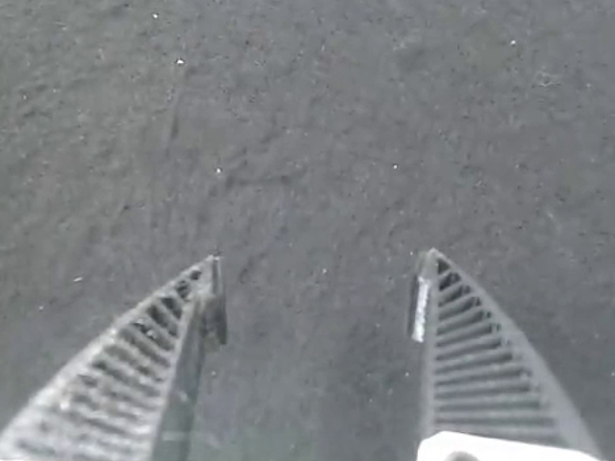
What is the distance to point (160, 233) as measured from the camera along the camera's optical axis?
0.598ft

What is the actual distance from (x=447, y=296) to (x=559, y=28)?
5.90 inches

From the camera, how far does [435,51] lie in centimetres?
21.5

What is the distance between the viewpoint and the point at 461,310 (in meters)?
0.116

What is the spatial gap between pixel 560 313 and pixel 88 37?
180 mm

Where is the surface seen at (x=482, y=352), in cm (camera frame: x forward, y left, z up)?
(10.3, -2.9, -2.0)

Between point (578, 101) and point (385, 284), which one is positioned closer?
point (385, 284)

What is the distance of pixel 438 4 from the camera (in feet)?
0.731

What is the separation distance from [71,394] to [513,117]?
17.0 cm

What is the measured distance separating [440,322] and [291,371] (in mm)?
69

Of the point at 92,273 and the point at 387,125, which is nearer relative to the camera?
the point at 92,273

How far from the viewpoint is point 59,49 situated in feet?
0.669

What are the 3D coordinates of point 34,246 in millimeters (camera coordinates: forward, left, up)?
(178, 83, -5)

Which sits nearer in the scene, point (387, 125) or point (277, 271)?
point (277, 271)

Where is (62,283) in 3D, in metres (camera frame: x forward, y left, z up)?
(0.175, 0.073, -0.016)

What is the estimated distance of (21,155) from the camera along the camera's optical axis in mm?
188

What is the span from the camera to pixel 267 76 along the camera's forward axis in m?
0.206

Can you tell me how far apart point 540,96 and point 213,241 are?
12.4 centimetres

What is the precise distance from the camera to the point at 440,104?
0.207 metres

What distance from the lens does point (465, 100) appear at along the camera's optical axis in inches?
8.19

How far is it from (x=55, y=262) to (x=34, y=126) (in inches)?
1.91
